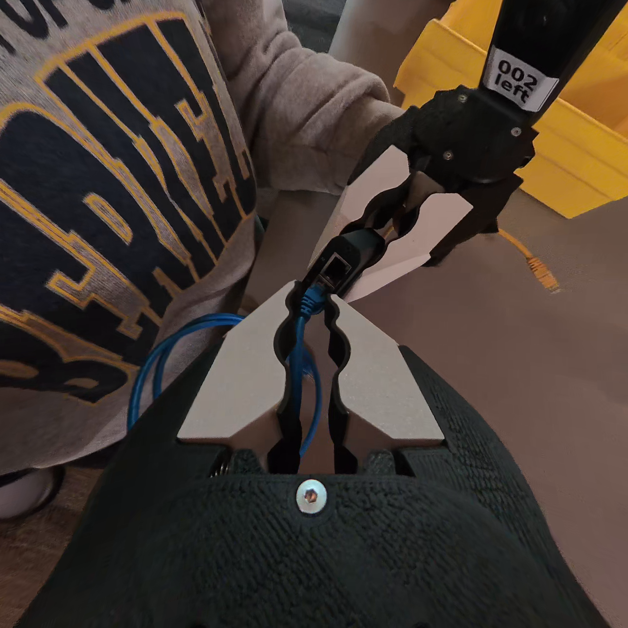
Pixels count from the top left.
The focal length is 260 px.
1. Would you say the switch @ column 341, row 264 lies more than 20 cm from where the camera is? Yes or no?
No
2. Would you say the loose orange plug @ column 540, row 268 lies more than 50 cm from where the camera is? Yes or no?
No
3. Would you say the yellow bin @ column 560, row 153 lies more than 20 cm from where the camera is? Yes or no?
Yes
